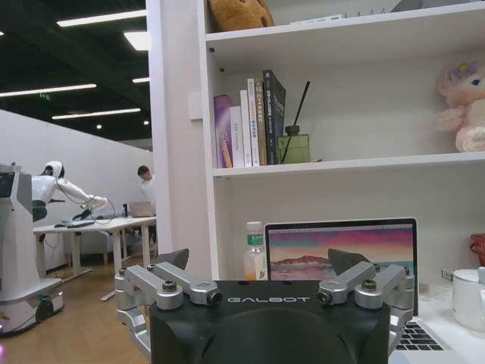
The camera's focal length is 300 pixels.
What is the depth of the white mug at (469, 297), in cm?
55.3
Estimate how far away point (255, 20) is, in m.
0.759
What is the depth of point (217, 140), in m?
0.795
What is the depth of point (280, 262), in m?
0.604
